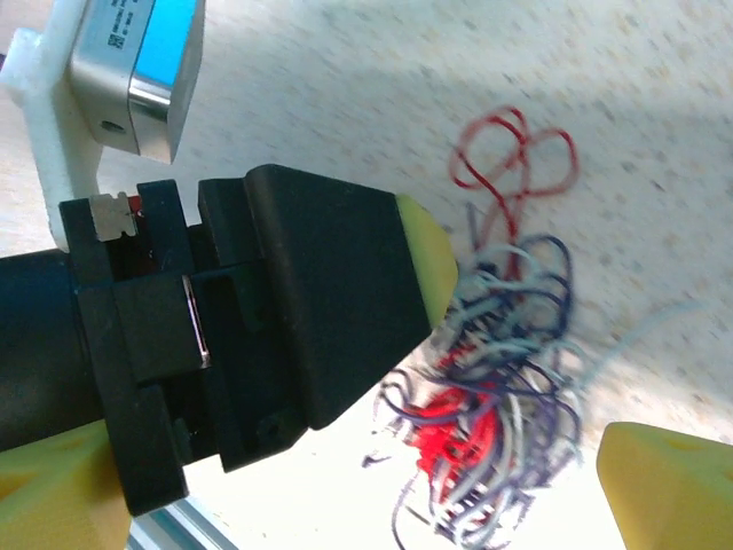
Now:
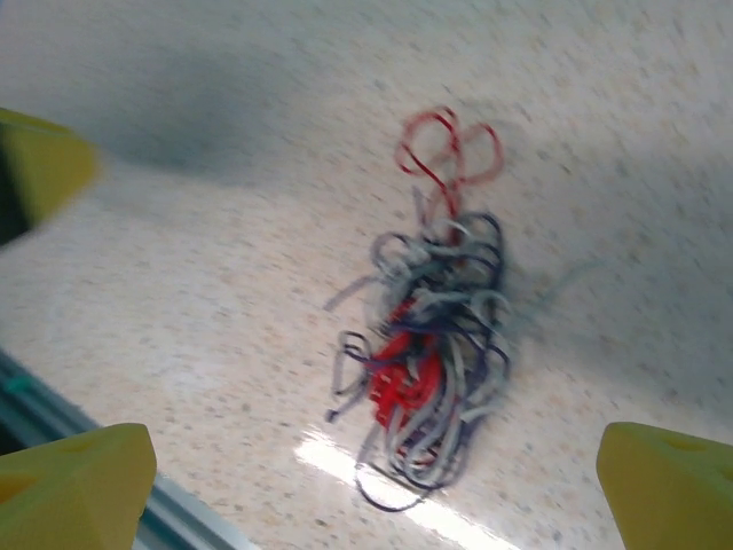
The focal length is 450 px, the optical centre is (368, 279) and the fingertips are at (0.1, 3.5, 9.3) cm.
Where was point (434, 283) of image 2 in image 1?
[491, 324]
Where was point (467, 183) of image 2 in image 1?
[532, 197]
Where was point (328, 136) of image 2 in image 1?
[363, 131]
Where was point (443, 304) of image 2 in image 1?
[502, 354]
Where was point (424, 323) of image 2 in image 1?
[478, 378]
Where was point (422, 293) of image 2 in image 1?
[477, 340]
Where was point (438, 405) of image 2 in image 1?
[493, 464]
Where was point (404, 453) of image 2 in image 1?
[452, 512]
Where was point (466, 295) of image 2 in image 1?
[529, 342]
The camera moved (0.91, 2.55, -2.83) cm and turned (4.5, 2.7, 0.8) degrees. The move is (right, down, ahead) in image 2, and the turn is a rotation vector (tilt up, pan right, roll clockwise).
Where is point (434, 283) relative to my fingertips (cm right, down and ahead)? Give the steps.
Match in image 1: (491, 324)
Lens distortion: small
With the camera's turn undone = (491, 324) rotated by (-4.5, -2.7, -0.8) degrees = (471, 358)
Disparity in y = 358 - 283 = 75 px
Pixels from centre = 358 - 279 = 79 px
Depth = (focal length * move down - pixels from centre * move ahead) / disparity = (450 * 2.55 - 79 * (-2.83)) / 75 = (1147.5 - (-223.57)) / 75 = 1371.07 / 75 = 18.3 cm
Right of the camera = (x - centre x) * depth / focal length = (434 - 368) * 18.3 / 450 = 2.7 cm
Down from the camera = (y - centre y) * depth / focal length = (283 - 279) * 18.3 / 450 = 0.2 cm
From the fingertips = (right, down, depth) - fingertips = (2.7, 0.2, 18.3) - (0.1, 3.5, 9.3) = (2.6, -3.3, 9.0) cm
Between the fingers? no
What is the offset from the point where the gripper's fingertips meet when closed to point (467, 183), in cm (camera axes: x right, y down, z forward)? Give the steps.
Match in image 1: (532, 197)
Lens distortion: small
With the camera's turn undone = (532, 197) rotated by (-4.5, -2.7, -0.8) degrees = (506, 232)
Disparity in y = 232 - 183 = 49 px
Pixels from centre = 232 - 279 = -47 px
Depth = (focal length * move down - pixels from centre * move ahead) / disparity = (450 * 2.55 - (-47) * (-2.83)) / 49 = (1147.5 - 133.01) / 49 = 1014.49 / 49 = 20.7 cm
Right of the camera = (x - centre x) * depth / focal length = (467 - 368) * 20.7 / 450 = 4.6 cm
Down from the camera = (y - centre y) * depth / focal length = (183 - 279) * 20.7 / 450 = -4.4 cm
From the fingertips = (right, down, depth) - fingertips = (4.6, -4.4, 20.7) - (0.1, 3.5, 9.3) = (4.5, -7.9, 11.4) cm
Between the fingers? no
